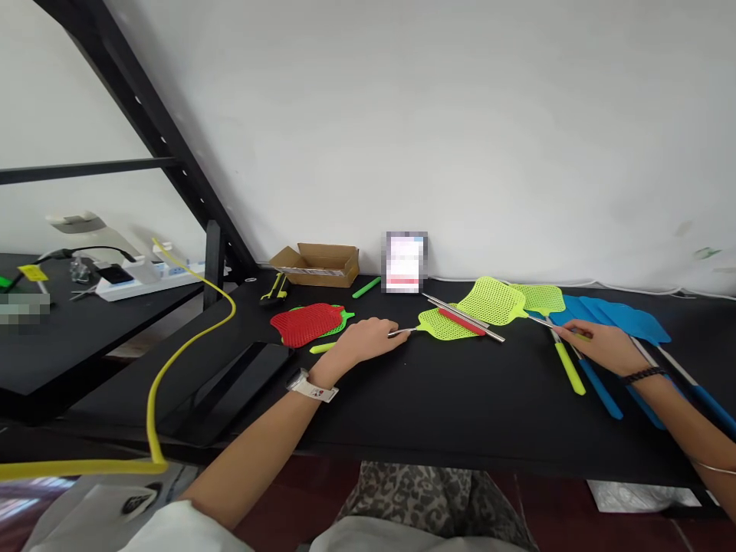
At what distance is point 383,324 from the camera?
0.353 metres

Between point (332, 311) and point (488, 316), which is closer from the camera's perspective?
point (488, 316)

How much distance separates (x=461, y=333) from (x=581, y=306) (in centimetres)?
26.2

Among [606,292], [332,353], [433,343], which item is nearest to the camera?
[332,353]

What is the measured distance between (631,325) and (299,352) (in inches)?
22.10

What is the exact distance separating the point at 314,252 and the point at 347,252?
76 mm

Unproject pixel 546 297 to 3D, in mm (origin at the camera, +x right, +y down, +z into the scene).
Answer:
(355, 58, 426)

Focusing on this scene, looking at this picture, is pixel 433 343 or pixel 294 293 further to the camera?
pixel 294 293

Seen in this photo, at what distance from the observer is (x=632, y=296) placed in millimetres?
455

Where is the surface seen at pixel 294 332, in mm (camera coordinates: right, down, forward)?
(-114, 121, 432)

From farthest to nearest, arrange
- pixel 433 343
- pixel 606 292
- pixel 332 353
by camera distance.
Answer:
pixel 606 292 → pixel 433 343 → pixel 332 353

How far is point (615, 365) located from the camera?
0.249 meters

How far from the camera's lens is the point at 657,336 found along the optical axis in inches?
12.72

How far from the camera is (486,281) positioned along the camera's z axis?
1.379 ft

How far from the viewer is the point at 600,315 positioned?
0.368m

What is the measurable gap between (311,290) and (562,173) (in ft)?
1.845

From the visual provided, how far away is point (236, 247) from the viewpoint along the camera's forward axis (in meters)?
0.597

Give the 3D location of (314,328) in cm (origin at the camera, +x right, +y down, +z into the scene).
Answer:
(-8.5, 11.6, 43.5)

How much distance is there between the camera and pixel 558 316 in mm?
383

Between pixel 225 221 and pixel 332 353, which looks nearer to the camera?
pixel 332 353

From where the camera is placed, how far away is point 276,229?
0.571 meters

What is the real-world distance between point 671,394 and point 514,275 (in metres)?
0.345

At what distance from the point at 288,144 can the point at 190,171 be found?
0.177 m
